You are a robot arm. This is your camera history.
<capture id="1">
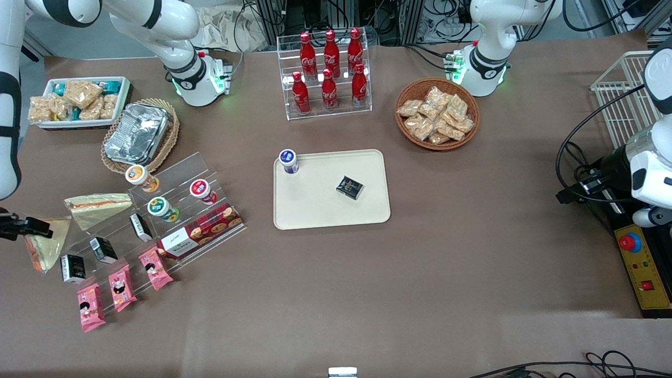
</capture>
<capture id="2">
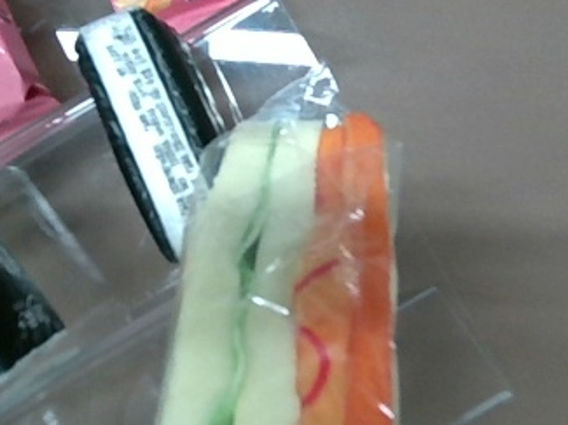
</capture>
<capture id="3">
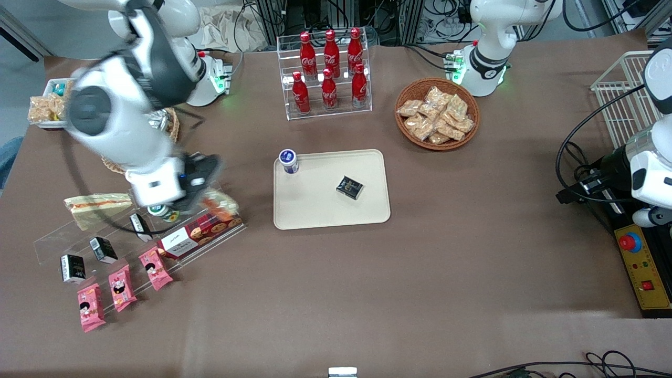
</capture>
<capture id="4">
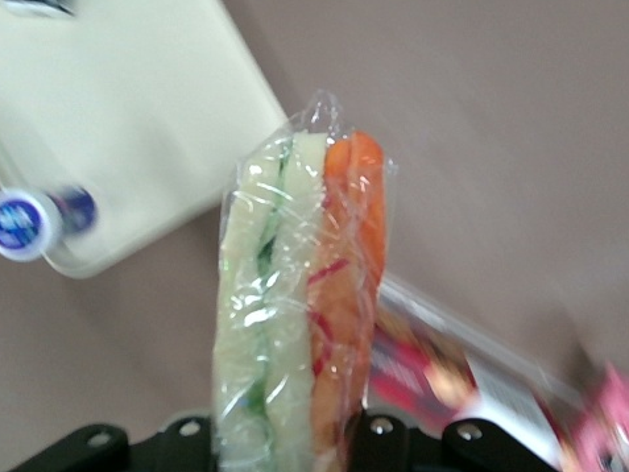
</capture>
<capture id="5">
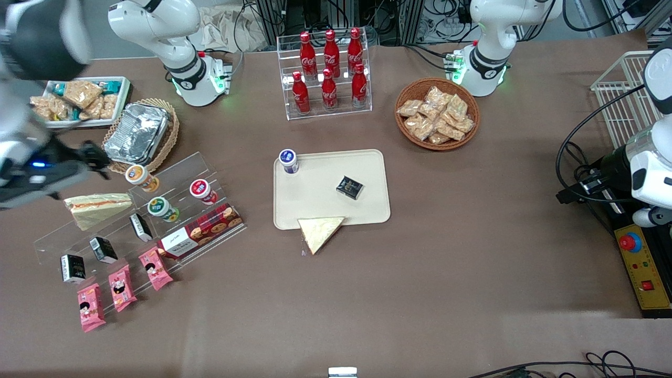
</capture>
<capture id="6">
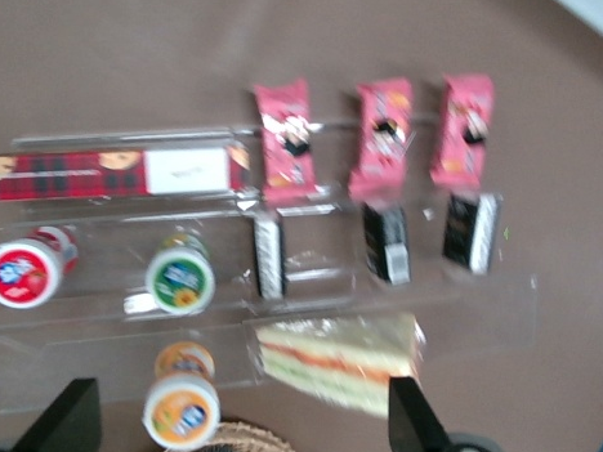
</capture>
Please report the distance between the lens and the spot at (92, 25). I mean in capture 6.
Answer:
Estimated at 521 millimetres.
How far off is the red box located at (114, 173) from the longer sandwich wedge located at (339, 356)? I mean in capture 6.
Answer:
About 257 millimetres apart.
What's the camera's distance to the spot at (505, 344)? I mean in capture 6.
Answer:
692 millimetres or so.
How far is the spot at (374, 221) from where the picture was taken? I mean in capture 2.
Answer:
165 millimetres or so.
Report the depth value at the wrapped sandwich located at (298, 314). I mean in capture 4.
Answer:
Estimated at 125 millimetres.
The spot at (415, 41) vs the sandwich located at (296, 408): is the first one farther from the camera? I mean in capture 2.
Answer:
yes
